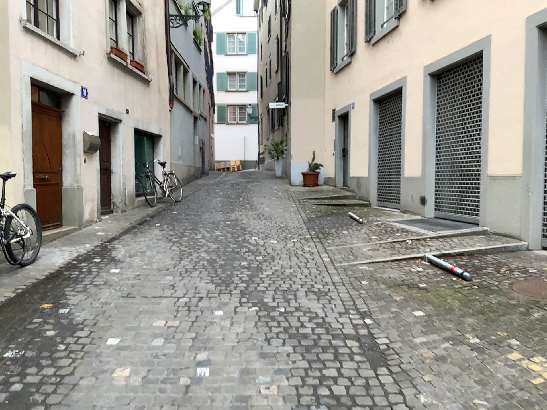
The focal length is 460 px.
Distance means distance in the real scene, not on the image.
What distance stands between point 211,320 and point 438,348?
1.65 m

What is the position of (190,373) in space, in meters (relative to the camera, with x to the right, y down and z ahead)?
(-0.47, 1.01, 2.75)

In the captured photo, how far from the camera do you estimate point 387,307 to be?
3.81m

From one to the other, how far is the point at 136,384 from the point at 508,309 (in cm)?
278

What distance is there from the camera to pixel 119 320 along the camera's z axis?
351cm

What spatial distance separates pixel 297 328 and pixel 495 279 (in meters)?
2.07

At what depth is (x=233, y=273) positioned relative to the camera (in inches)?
190

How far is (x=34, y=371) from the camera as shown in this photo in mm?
2732

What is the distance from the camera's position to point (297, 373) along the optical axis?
278 centimetres

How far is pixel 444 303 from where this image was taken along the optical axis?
3791 mm

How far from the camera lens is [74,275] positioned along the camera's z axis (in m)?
4.70

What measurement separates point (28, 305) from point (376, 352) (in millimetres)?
2816

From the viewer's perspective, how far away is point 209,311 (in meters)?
3.73

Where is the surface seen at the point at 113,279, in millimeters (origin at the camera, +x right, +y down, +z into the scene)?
(-1555, 745, 4562)

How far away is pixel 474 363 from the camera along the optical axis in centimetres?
281

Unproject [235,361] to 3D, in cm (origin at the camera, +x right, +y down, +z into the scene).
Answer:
(-22, 99, 292)
